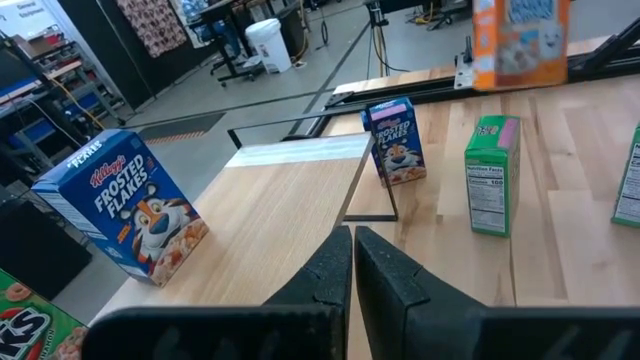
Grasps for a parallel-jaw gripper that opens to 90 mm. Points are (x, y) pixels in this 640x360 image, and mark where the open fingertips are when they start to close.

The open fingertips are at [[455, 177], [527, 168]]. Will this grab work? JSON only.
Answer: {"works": true}

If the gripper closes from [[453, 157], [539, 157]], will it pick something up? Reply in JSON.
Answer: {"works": true}

